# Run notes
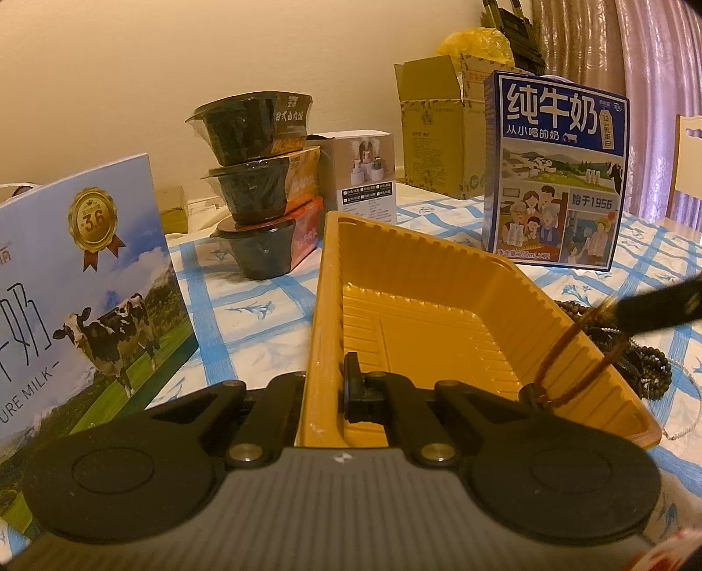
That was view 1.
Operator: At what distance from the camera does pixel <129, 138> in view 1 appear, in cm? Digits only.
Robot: 79.1
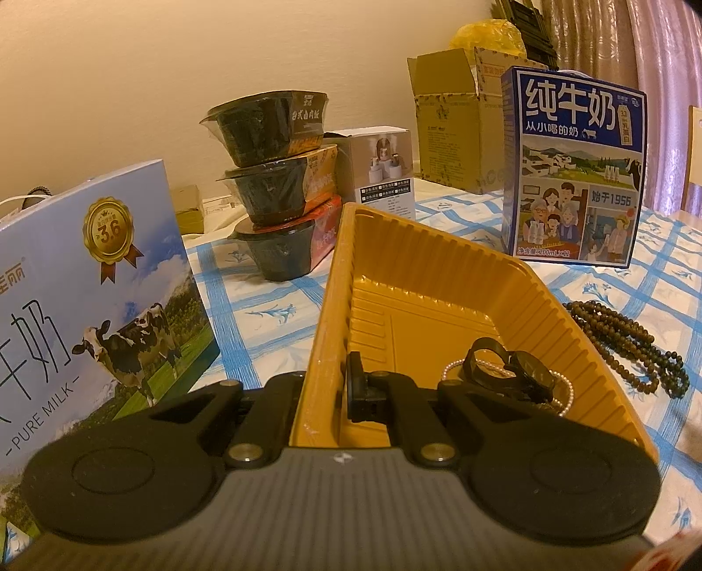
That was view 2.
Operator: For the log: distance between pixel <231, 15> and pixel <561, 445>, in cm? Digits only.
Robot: 120.5
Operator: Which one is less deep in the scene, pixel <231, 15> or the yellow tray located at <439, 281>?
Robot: yellow tray located at <439, 281>
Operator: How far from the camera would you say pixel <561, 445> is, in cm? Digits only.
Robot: 5.2
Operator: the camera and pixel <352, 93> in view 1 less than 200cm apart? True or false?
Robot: true
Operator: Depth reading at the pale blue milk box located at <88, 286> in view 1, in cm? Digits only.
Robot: 18.4
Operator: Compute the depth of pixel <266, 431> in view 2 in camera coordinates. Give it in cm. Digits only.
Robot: 6.7
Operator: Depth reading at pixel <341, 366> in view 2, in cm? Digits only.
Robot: 12.0
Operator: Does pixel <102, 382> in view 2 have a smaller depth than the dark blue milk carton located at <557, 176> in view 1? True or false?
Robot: true
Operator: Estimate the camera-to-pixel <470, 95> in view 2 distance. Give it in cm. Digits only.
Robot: 68.5
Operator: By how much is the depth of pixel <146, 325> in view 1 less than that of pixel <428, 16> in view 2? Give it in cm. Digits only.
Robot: 77.4
